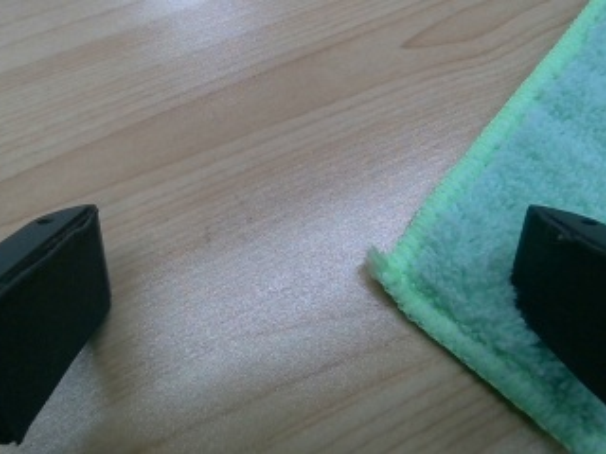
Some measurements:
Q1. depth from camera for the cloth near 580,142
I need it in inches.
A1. 4 inches

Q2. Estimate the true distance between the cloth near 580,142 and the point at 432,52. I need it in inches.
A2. 2 inches

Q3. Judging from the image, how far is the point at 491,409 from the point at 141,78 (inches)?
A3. 5 inches

